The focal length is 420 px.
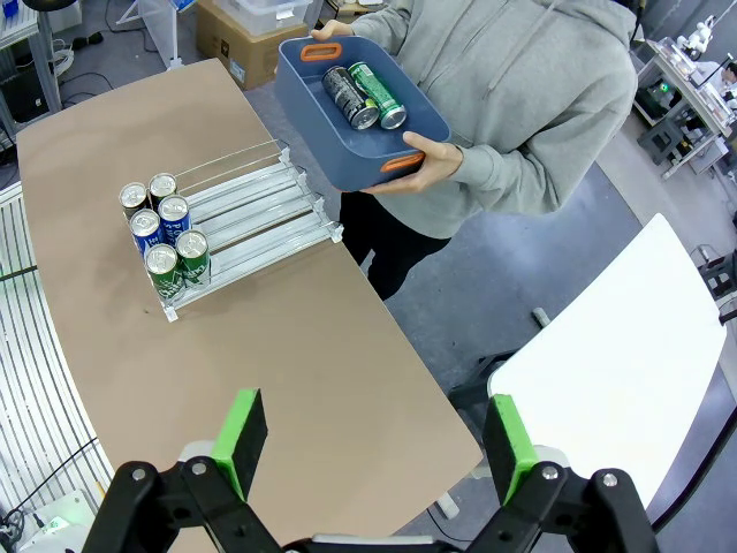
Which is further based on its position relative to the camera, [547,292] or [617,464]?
[547,292]

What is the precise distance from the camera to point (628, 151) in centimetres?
316.1

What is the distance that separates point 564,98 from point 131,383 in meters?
0.846

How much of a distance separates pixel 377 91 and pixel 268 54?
166.6 centimetres

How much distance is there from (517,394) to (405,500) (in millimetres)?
331

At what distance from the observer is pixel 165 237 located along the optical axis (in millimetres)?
661

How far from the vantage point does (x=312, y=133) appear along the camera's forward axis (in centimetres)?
60.9

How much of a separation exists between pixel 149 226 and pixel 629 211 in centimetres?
326.1

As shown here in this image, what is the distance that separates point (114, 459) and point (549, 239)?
2.391 meters

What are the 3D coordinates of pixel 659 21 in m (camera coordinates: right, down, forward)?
(2.967, -2.692, 2.768)

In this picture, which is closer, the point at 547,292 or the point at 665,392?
the point at 665,392

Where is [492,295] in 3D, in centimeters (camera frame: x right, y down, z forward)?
(62.9, 4.3, 201.5)

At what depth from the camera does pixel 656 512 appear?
1.770 meters

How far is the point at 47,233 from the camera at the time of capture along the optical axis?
0.668 m

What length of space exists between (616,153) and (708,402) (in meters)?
2.226

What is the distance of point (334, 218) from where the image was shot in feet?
6.355

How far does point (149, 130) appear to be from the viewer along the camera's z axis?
2.712ft

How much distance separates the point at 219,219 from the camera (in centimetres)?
78.4

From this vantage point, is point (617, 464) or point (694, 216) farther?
point (694, 216)

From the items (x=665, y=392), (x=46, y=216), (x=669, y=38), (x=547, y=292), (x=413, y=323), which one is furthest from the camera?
(x=669, y=38)

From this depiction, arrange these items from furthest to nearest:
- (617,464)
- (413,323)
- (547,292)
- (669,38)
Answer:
1. (669,38)
2. (547,292)
3. (413,323)
4. (617,464)

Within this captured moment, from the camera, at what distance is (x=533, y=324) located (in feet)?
6.645

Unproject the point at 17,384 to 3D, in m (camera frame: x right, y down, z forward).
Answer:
(-0.753, 0.210, 0.645)
